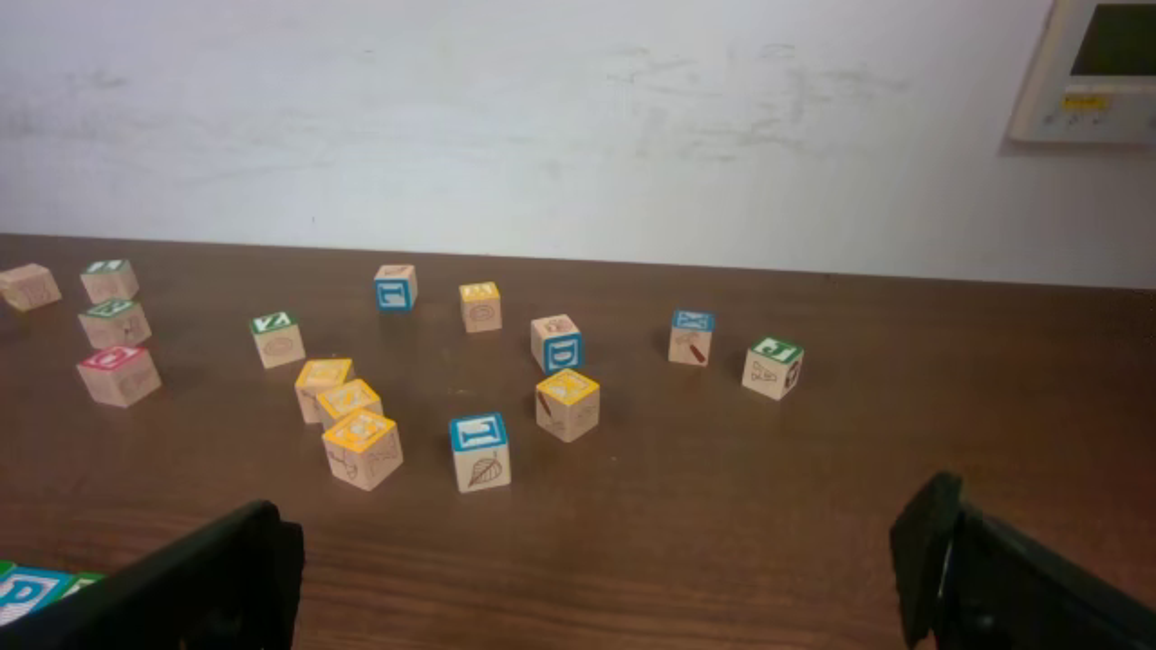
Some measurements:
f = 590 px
Please estimate the real-world length of the pale block at (479, 443), taking its longest visible dimension. Round it.
Answer:
~4 cm
What's the pale block at (479, 443)'s width? Round it.
Answer:
~3 cm
How far does the pale block at (479, 443) lie from the point of view of this shot? Round it.
Answer:
~32 cm
